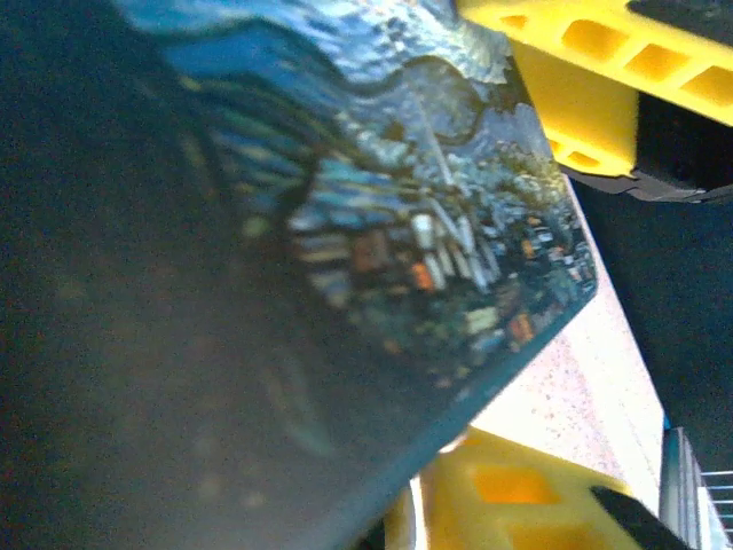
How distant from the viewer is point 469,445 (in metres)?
0.08

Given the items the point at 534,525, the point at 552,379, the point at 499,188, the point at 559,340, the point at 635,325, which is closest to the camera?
the point at 534,525

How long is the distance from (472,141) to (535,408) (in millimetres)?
203

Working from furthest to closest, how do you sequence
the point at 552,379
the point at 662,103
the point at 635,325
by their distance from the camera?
the point at 635,325
the point at 552,379
the point at 662,103

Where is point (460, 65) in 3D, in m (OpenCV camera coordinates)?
(0.017, -0.038, 0.082)

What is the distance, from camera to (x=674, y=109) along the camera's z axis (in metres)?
0.12

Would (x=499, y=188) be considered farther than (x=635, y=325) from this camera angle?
No

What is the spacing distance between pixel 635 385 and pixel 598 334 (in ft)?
0.33

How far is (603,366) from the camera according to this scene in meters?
0.38

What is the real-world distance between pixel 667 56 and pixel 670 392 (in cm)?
62.9

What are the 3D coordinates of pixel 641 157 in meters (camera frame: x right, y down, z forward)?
(0.077, -0.033, 0.124)

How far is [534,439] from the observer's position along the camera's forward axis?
226 mm

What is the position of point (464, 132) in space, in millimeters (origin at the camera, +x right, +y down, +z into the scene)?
(17, -24, 76)

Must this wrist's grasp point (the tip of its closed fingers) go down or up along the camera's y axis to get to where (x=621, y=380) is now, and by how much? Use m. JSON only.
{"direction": "down", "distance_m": 0.065}

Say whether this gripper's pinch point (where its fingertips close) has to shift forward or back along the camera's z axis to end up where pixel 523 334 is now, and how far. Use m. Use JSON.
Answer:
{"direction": "back", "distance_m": 0.025}

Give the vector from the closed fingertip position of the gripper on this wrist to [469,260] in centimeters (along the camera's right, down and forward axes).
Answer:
(1.4, -3.6, -2.9)

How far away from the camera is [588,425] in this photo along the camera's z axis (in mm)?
298

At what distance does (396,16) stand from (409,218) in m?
0.04

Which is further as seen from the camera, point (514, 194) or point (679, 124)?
point (679, 124)

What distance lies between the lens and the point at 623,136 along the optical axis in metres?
0.12

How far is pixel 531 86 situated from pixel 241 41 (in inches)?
3.90

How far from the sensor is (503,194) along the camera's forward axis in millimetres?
79

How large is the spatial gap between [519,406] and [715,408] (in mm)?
487

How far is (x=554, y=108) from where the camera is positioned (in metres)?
0.12

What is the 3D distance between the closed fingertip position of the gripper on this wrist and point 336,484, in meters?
0.06

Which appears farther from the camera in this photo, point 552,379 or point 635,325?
point 635,325

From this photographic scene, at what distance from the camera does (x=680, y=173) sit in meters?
0.12
